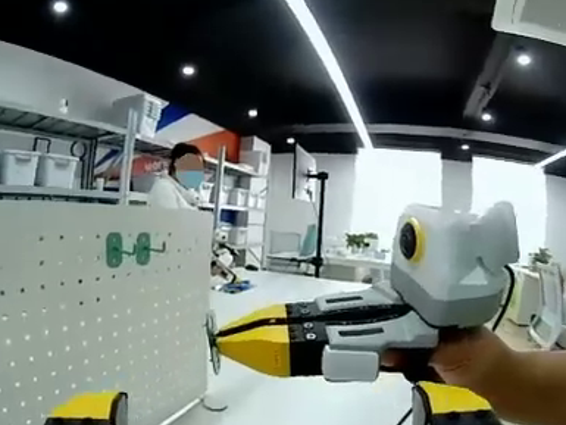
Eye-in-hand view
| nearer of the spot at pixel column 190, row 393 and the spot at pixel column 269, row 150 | The spot at pixel column 190, row 393. |
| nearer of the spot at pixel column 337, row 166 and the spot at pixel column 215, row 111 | The spot at pixel column 215, row 111. |
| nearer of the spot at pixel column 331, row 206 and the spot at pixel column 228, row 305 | The spot at pixel column 228, row 305. |
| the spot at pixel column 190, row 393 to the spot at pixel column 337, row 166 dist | 6.12 meters. |
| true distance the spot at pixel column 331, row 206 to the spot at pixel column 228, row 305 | 5.17 meters. |
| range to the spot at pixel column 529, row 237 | 4.44 meters. |
